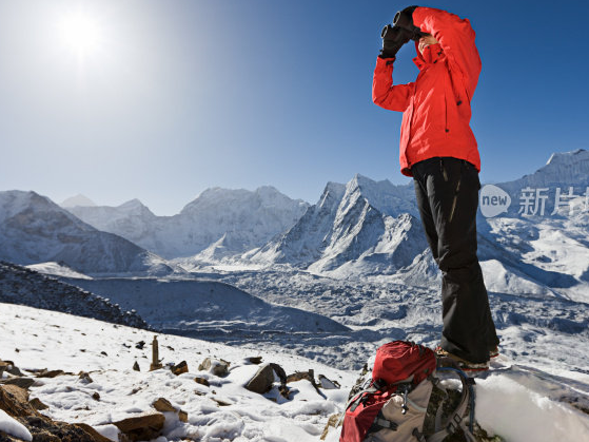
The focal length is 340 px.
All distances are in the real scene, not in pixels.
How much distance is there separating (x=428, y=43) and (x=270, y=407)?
5.23m

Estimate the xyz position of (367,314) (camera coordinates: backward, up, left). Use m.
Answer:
(-63.17, -16.98, -13.33)

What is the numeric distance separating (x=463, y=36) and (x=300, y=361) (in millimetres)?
23350

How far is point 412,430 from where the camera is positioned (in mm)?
2885

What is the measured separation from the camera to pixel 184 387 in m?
5.18

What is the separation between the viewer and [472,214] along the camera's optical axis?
3288 mm

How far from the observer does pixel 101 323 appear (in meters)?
17.1

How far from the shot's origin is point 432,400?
3011mm

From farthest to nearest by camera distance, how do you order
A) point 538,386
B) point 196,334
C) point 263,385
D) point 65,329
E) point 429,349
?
1. point 196,334
2. point 65,329
3. point 263,385
4. point 429,349
5. point 538,386

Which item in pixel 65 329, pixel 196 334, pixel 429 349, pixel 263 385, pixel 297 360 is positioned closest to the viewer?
pixel 429 349

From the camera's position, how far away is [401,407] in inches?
116

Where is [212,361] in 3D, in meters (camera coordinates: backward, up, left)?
(-7.05, -2.82, 1.67)

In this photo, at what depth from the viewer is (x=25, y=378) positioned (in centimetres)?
459

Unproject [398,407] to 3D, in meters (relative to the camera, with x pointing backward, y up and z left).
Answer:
(-2.95, -1.56, -0.88)

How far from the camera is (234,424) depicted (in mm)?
4057

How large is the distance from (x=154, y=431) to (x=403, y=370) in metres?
2.73

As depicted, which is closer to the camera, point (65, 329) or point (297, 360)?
point (65, 329)

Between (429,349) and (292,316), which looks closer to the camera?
(429,349)

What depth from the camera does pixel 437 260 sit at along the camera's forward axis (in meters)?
3.49

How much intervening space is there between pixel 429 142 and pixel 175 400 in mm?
4544

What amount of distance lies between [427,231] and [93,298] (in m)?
32.3

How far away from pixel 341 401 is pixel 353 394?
2935 millimetres

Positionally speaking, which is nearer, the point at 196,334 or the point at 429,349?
the point at 429,349
